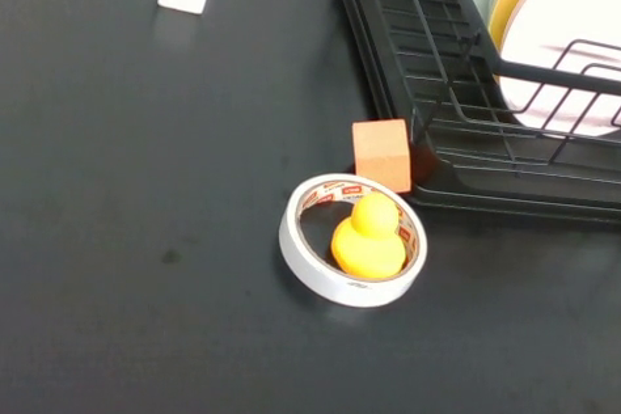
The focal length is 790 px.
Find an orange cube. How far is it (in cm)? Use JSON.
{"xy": [380, 140], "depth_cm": 53.3}
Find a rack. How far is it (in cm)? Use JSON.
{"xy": [592, 182], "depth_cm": 63.5}
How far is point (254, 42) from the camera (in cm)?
62.0
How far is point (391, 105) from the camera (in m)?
0.598
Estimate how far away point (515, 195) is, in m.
0.584
